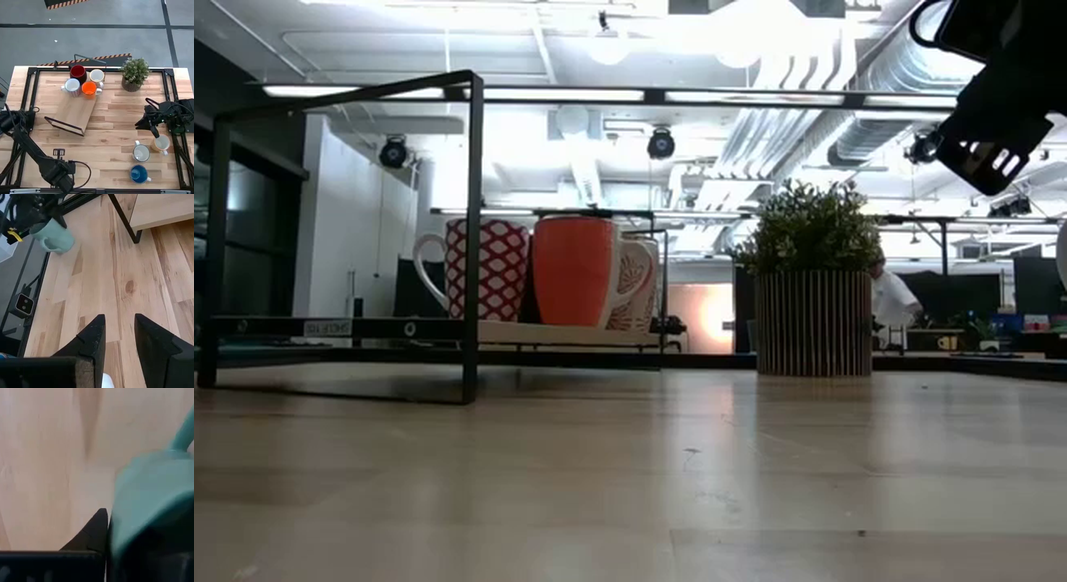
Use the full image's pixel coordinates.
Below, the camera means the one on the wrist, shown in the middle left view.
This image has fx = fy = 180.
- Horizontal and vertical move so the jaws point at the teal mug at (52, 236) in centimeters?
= 15.5 to the left / 2.9 up
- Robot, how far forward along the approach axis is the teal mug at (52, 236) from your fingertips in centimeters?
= 41.1
